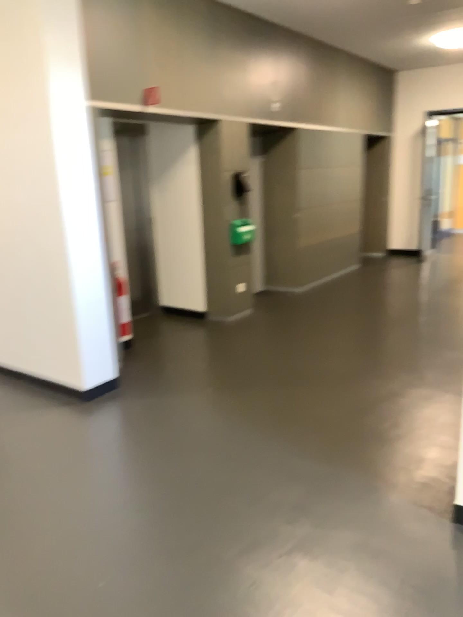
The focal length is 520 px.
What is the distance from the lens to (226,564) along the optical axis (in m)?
2.12

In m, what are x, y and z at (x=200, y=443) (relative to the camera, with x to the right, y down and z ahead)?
(-0.18, 0.85, 3.10)

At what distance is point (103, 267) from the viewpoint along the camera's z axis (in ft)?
13.2

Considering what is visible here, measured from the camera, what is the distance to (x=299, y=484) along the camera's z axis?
265cm

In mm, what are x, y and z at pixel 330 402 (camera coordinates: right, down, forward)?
(688, 694, 3584)

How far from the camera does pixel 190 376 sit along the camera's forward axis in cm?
419

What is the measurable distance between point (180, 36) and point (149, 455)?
3.59 m

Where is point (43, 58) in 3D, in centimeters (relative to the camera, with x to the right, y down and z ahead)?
(-117, -152, 325)

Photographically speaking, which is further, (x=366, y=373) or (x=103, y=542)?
(x=366, y=373)

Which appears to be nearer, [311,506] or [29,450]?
[311,506]

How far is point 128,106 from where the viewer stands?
408cm

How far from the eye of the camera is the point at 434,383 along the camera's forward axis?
12.6ft

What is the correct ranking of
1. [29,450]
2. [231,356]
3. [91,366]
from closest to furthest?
1. [29,450]
2. [91,366]
3. [231,356]

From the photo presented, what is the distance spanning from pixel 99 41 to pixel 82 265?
171 cm

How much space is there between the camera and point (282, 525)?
7.68 ft

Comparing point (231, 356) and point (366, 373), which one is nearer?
point (366, 373)

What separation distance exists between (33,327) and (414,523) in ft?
9.70

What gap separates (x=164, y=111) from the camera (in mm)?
4441

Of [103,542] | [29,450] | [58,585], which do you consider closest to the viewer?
[58,585]

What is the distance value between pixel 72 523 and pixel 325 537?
3.80 ft

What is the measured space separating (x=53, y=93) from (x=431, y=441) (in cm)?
314

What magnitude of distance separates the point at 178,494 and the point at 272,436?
2.52ft

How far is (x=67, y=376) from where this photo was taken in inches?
150
